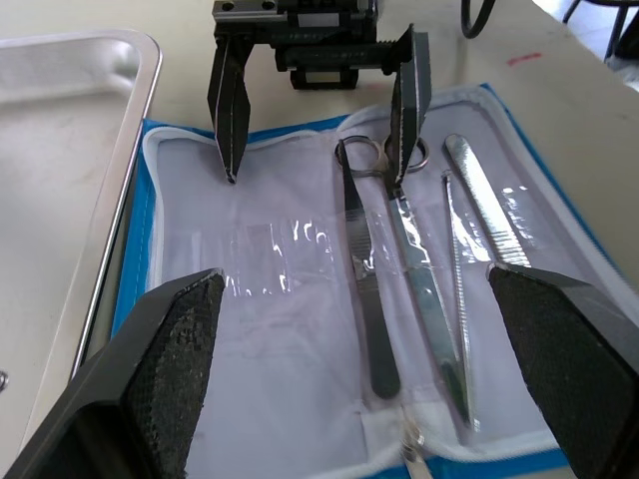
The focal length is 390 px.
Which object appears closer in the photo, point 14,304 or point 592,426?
point 592,426

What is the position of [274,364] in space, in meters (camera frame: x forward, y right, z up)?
(0.127, -0.015, -0.041)

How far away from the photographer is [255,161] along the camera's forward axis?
188mm

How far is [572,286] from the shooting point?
74 mm

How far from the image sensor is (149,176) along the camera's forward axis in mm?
179

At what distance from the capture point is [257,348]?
0.428ft

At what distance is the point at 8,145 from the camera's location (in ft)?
0.764

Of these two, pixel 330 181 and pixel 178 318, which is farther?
pixel 330 181

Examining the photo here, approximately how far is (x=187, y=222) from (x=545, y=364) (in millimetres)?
137

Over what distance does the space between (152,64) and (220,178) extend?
0.095 meters

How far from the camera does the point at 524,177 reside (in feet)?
0.529

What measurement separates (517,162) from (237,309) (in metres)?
0.130

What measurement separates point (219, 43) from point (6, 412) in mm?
175

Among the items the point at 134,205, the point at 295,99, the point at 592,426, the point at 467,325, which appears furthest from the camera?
the point at 295,99

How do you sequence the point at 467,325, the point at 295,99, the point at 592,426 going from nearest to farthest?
the point at 592,426 < the point at 467,325 < the point at 295,99

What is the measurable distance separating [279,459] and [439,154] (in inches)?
5.47

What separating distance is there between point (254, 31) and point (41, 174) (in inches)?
5.50

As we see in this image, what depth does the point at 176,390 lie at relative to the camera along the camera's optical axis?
2.71 inches

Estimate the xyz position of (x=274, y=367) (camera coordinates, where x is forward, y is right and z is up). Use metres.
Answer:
(0.126, -0.015, -0.041)

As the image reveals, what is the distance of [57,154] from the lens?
219mm

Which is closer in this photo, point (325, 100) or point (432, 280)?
point (432, 280)

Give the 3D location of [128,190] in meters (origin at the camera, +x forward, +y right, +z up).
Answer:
(0.173, -0.085, 0.022)

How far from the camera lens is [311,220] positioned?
0.161 metres
